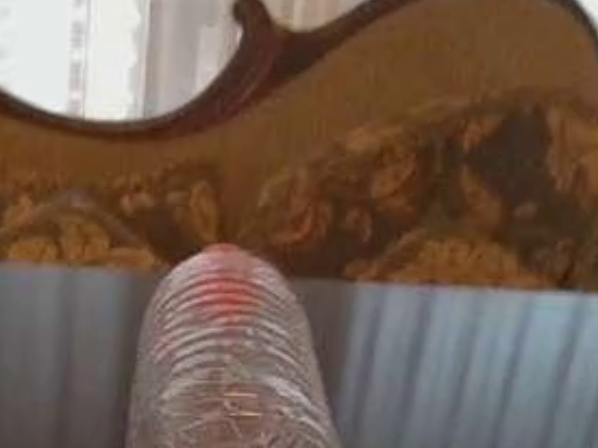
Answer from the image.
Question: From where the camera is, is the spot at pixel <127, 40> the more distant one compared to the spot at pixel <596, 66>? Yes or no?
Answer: Yes.

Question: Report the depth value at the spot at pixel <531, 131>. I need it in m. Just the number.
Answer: 1.58

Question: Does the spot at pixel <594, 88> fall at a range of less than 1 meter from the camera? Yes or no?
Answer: No.

